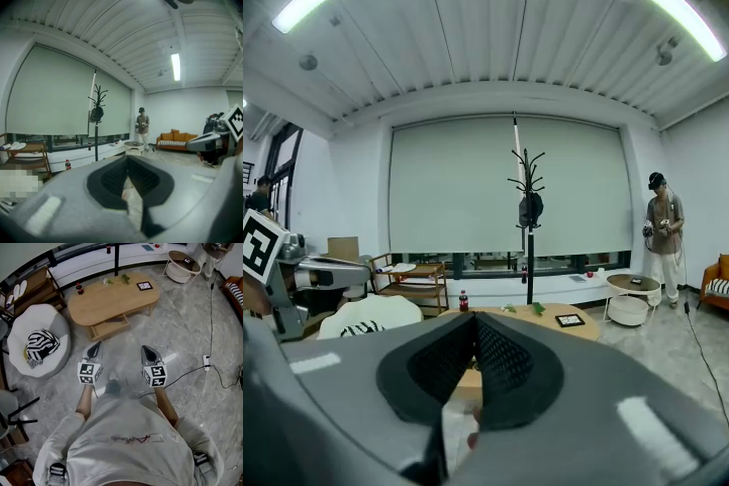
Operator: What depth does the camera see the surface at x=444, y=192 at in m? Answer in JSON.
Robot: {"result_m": 1.69}
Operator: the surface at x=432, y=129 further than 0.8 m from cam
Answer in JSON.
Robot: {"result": true}
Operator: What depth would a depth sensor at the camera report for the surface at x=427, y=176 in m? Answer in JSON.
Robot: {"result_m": 1.66}
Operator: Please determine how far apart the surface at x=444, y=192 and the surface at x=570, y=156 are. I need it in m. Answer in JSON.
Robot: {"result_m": 1.61}
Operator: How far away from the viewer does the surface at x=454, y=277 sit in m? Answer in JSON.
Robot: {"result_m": 1.84}
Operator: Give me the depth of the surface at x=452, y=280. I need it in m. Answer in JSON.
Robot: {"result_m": 1.84}
